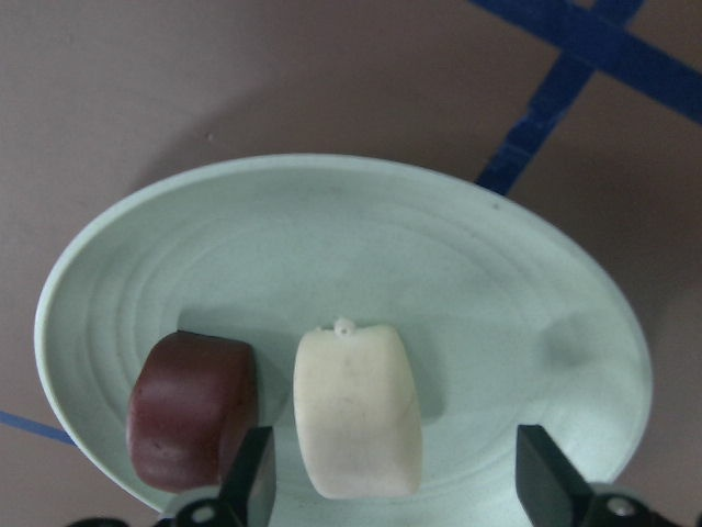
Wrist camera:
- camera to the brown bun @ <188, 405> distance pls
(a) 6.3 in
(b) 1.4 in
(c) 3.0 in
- (a)
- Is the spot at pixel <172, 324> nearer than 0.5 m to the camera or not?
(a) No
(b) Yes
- (b)
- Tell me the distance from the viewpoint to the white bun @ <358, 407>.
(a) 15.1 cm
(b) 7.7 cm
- (a)
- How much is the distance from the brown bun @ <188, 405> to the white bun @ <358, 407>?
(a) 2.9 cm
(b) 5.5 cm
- (b)
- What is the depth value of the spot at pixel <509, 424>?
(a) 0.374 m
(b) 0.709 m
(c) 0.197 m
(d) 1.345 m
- (c)
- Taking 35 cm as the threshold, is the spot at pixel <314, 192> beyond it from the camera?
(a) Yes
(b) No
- (b)
